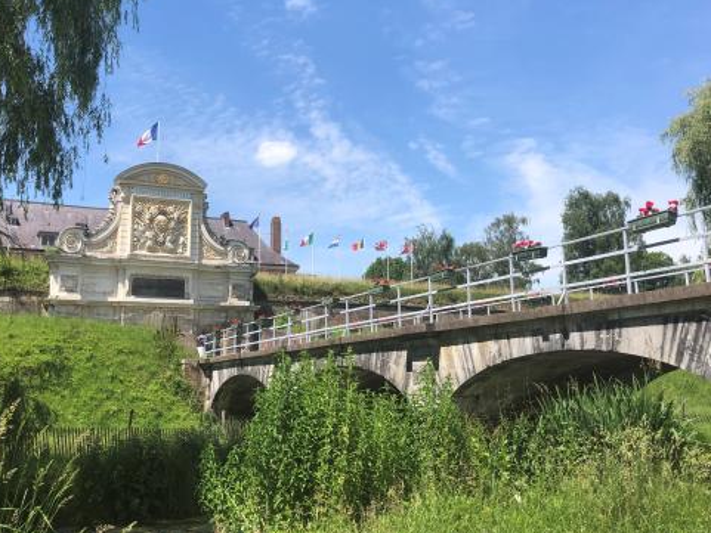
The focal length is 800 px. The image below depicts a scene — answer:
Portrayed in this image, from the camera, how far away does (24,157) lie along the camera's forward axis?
32.7ft

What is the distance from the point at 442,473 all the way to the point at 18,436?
24.9 feet

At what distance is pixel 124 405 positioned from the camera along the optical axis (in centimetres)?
2815

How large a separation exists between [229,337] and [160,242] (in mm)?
11739

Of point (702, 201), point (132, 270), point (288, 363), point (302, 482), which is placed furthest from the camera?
point (132, 270)

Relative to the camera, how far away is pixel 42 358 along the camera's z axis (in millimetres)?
29636

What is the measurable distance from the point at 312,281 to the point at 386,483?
37.8 metres

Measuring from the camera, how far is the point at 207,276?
40564mm

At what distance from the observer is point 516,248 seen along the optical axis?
497 inches

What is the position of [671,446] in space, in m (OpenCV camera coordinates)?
(3.53, 2.01, 8.93)

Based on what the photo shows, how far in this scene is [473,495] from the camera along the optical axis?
866cm

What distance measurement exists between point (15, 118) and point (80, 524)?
985 cm

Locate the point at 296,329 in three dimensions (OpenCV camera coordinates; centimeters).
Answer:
(-242, 260, 3267)

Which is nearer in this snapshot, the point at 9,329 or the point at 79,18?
the point at 79,18

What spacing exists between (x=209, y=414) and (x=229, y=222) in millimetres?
22980

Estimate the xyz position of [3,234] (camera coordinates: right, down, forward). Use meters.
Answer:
(-4.87, -0.45, 11.01)

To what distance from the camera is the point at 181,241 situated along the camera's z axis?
40.1m

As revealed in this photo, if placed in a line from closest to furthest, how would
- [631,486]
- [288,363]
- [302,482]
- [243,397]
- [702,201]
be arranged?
[631,486]
[302,482]
[288,363]
[702,201]
[243,397]

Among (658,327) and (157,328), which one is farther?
(157,328)

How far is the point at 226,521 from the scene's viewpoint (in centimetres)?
1010

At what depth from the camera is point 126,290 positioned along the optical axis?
38363mm

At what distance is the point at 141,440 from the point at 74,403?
10204mm

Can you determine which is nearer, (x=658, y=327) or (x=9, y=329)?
(x=658, y=327)
